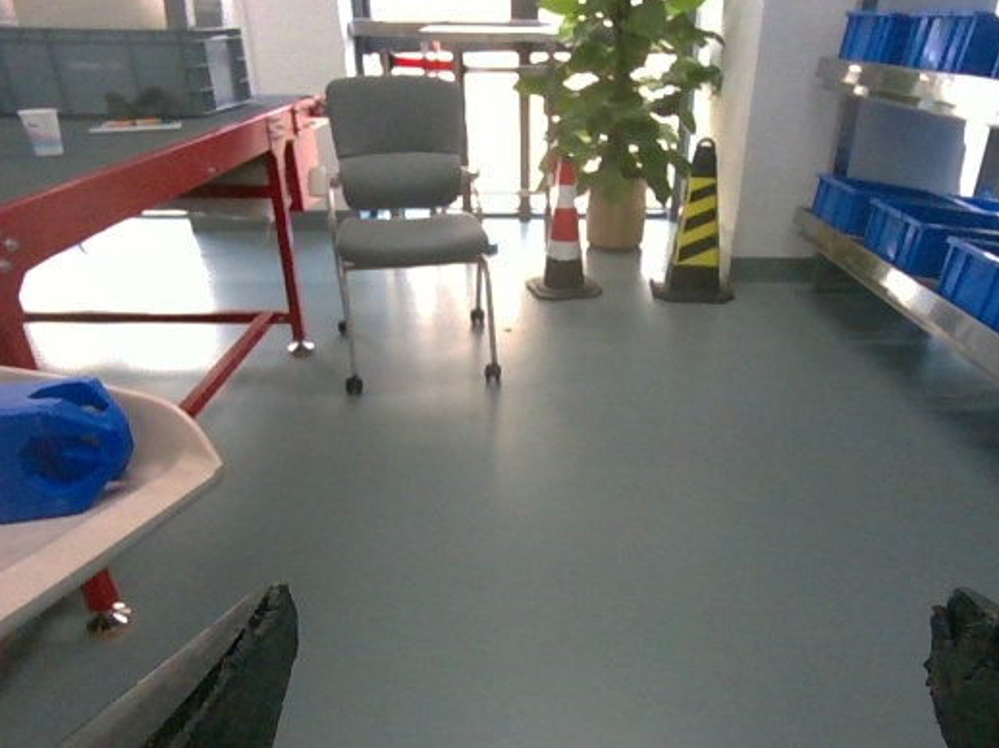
the tray located at <62, 538> from gripper fingertips (meters) = 0.242
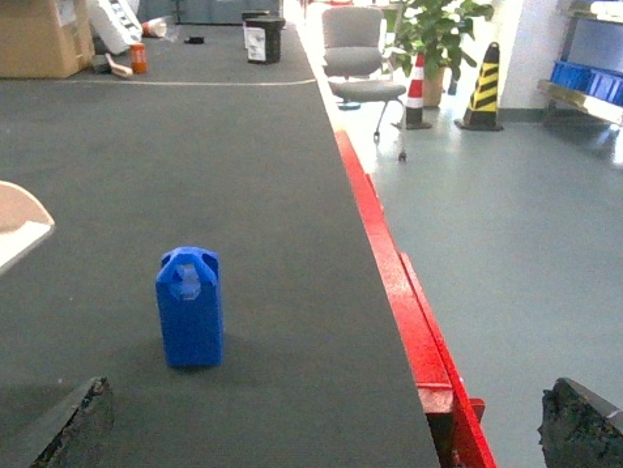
the red edge rail located at <397, 294> from gripper fingertips (meters) = 0.442
